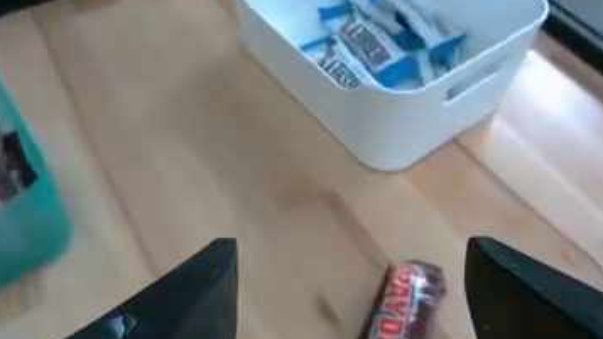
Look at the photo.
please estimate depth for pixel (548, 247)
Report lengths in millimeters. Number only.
320
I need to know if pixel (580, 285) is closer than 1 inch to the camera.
no
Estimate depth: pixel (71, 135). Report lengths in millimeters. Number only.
383
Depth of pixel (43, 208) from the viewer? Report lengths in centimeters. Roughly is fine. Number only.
29
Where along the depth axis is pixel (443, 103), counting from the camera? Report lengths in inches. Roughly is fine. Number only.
13
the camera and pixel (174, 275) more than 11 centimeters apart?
no
